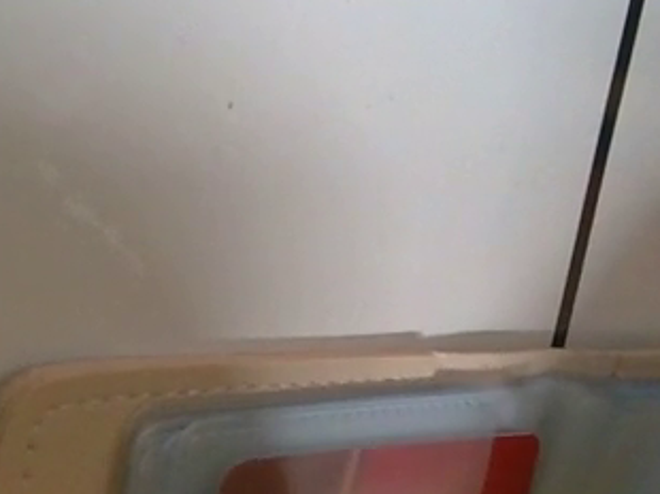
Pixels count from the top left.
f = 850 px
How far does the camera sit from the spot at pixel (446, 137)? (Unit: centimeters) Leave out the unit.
10.5
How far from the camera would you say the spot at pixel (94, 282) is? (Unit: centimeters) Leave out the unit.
7.7
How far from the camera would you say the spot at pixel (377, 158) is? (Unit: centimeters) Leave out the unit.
9.8
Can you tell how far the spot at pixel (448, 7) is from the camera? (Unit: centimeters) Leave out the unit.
10.0
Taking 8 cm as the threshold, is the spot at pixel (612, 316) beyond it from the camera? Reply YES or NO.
YES
